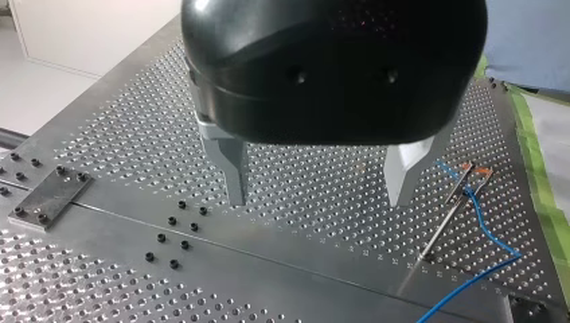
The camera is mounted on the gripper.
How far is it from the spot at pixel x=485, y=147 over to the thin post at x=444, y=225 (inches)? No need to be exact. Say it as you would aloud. fourteen inches
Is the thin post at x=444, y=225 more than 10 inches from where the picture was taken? yes
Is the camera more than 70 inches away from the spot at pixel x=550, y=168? no
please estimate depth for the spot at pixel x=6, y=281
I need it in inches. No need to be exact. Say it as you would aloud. seventeen inches
